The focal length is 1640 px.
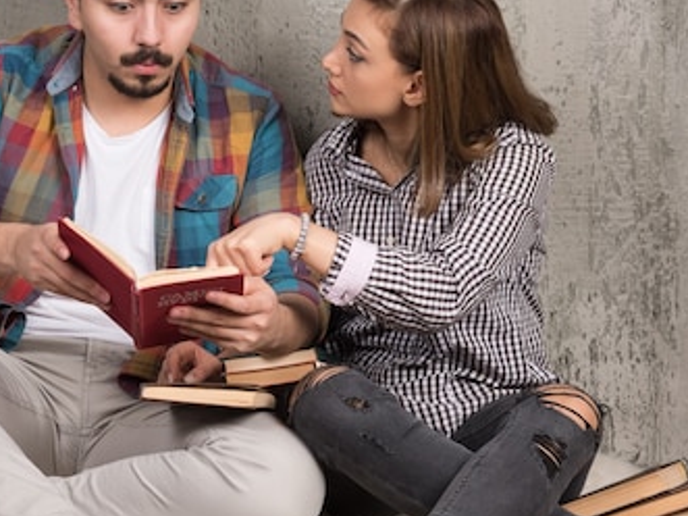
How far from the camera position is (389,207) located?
112 inches

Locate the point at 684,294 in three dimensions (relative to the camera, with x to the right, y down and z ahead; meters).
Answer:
(0.69, 0.07, 3.36)

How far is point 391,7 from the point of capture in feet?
9.08

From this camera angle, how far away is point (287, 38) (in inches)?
129

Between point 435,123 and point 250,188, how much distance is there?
0.41m

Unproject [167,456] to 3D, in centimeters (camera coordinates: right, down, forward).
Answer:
(-28, 32, 260)

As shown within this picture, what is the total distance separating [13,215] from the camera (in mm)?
2908

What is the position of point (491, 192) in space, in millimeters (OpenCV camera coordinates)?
(241, -107, 2705)

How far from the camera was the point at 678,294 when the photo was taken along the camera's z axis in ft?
11.0

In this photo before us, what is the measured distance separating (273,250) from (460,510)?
480 millimetres

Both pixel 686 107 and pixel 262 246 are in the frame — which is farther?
pixel 686 107

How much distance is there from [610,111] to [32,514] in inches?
62.1

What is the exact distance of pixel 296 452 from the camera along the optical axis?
2.64 metres

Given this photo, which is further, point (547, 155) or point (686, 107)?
point (686, 107)

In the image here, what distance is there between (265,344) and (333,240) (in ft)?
0.82

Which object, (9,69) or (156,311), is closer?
(156,311)

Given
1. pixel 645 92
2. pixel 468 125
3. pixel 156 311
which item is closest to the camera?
pixel 156 311

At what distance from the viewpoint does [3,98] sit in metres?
2.94

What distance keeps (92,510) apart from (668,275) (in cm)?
134

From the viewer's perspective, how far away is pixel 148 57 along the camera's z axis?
278 centimetres

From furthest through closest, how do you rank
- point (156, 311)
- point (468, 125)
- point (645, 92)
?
1. point (645, 92)
2. point (468, 125)
3. point (156, 311)

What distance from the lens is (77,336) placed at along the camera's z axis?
290cm

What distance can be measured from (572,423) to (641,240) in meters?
0.81
